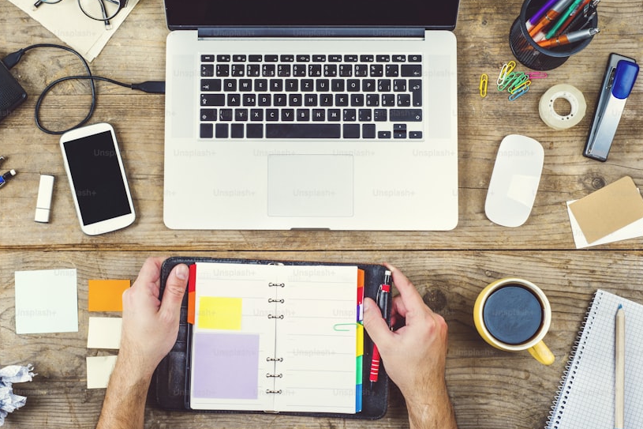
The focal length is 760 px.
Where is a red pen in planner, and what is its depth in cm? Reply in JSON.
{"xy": [382, 304], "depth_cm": 91.8}
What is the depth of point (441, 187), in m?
0.91
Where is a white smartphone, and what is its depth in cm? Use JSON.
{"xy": [97, 178], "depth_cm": 93.5}
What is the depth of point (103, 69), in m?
0.97
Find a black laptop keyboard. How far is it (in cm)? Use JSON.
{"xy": [310, 96], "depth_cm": 92.4}
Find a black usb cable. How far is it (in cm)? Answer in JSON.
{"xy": [89, 77], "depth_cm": 96.1}
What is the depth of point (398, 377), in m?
0.90
